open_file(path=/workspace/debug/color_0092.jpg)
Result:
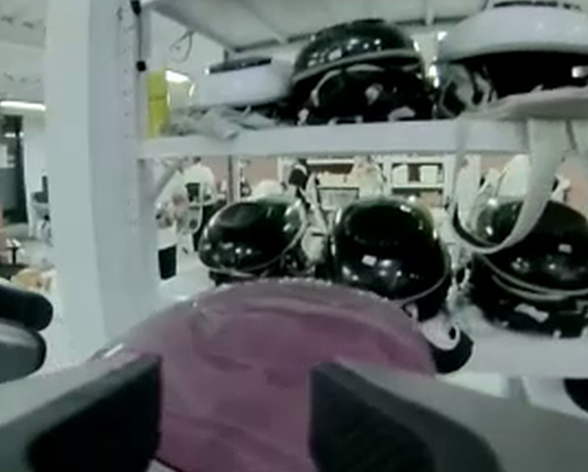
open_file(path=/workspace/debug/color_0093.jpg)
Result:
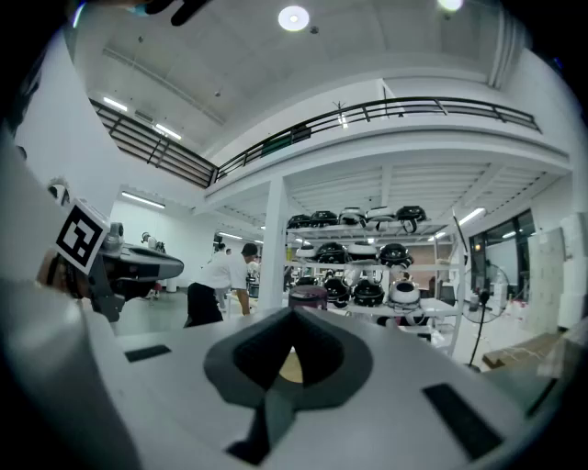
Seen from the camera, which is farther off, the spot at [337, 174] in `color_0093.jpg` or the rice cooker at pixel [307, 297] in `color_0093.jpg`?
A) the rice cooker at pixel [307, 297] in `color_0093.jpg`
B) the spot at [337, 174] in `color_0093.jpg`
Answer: B
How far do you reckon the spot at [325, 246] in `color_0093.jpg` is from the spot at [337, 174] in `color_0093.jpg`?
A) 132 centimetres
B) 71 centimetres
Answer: A
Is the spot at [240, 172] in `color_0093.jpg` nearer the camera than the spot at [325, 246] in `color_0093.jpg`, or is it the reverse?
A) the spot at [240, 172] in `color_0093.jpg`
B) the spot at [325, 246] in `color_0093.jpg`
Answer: B
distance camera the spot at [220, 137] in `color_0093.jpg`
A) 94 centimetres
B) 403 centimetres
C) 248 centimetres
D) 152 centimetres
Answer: B
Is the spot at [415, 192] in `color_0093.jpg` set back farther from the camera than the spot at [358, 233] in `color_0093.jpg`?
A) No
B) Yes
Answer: B
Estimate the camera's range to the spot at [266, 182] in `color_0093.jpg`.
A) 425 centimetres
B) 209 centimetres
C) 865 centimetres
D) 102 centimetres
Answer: B
